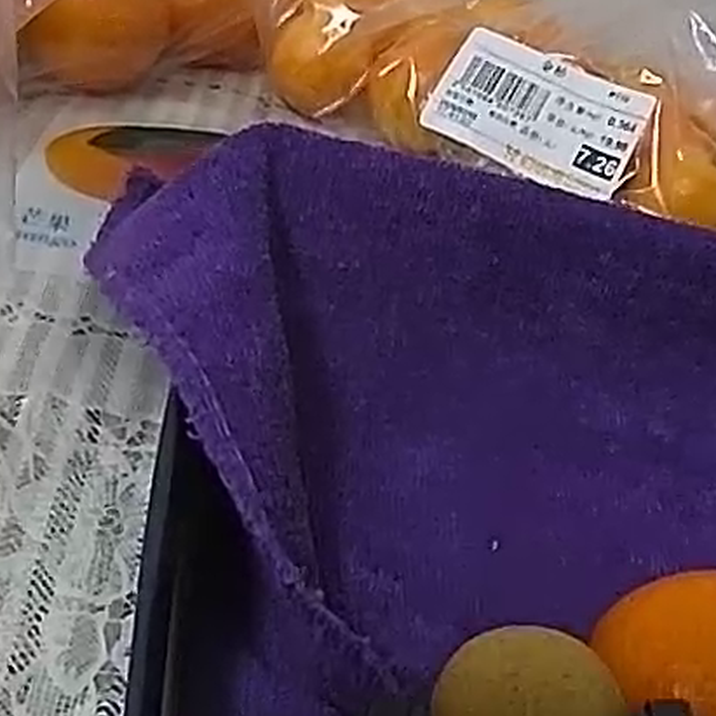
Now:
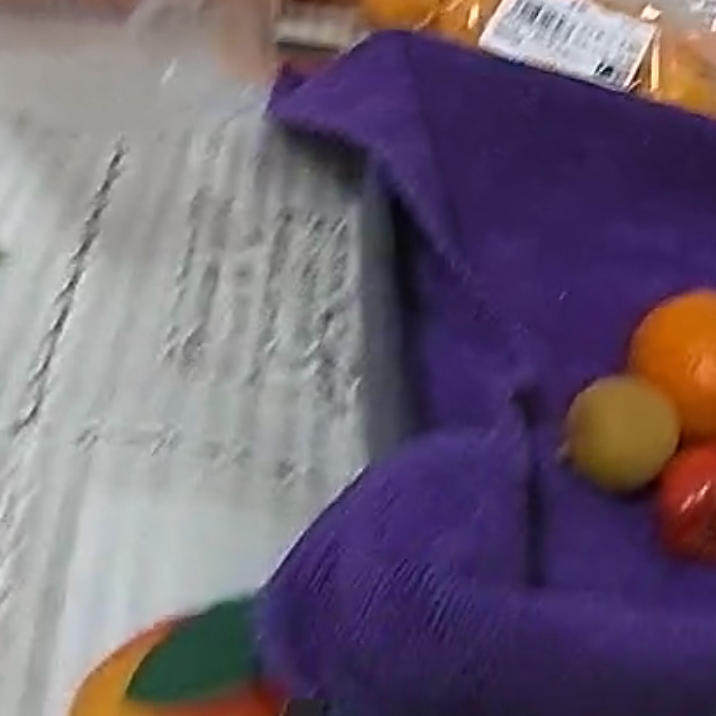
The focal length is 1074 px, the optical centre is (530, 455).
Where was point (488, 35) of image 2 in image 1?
[430, 112]
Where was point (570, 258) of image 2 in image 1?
[514, 471]
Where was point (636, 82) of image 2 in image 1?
[628, 177]
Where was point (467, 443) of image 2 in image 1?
out of view
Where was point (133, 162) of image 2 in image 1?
out of view
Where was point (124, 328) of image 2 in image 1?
out of view
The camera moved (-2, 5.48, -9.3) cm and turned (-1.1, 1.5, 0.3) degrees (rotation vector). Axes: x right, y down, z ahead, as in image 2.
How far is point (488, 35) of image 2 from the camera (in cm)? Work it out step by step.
In image 1: (430, 112)
Lens distortion: too large to triangulate
Estimated depth ≈ 37.0 cm
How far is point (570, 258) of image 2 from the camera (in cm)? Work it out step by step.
In image 1: (514, 471)
Lens distortion: small
Corrected for the turn = (514, 471) rotated by (1.1, -1.5, -0.3) degrees = (486, 451)
Disparity in y = 451 - 258 = 193 px
Pixels from centre = 451 - 455 = -4 px
Depth = (focal length × move down - pixels from centre × move ahead) / disparity = (1074 × 5.48 - (-4) × (-9.3)) / 193 = (5885.52 - 37.2) / 193 = 5848.32 / 193 = 30.3 cm
